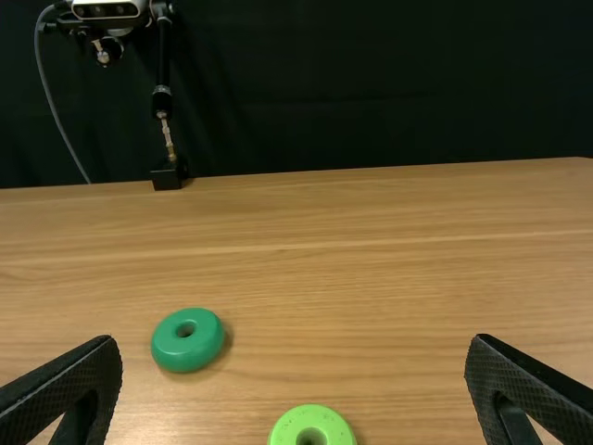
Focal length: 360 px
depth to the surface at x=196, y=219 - 50 centimetres
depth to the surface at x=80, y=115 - 69 centimetres
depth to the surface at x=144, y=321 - 33 centimetres
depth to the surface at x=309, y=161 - 73 centimetres
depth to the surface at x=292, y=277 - 37 centimetres
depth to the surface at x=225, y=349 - 30 centimetres
